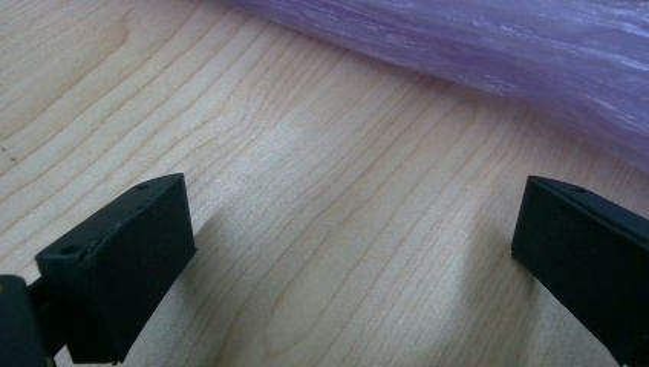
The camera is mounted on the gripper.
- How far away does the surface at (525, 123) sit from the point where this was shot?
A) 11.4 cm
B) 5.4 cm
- A
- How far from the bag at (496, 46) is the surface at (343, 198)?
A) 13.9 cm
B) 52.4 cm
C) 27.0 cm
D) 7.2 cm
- D
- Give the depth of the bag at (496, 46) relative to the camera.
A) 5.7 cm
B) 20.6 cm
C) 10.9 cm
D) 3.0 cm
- C
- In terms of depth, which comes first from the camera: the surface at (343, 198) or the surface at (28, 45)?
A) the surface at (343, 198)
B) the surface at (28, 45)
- A
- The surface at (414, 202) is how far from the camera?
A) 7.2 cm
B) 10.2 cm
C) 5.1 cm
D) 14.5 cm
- B
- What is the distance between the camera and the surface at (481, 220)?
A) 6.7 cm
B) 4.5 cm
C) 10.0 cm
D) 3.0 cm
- C
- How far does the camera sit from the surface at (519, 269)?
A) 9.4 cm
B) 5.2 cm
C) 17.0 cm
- A
